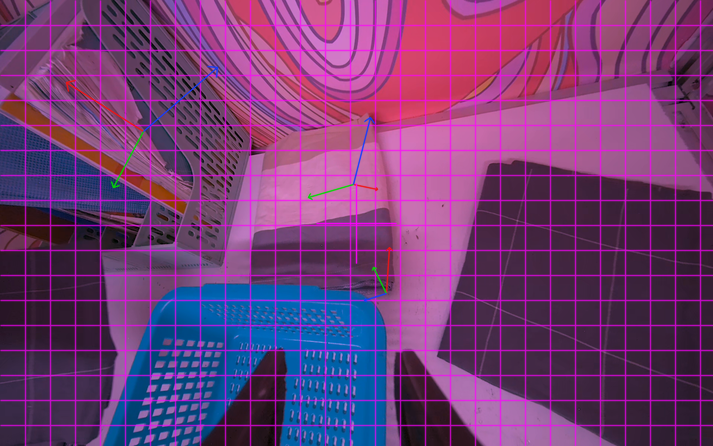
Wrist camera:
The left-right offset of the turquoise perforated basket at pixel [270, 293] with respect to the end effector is 78 mm left.
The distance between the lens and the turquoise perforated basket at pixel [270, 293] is 252 mm.
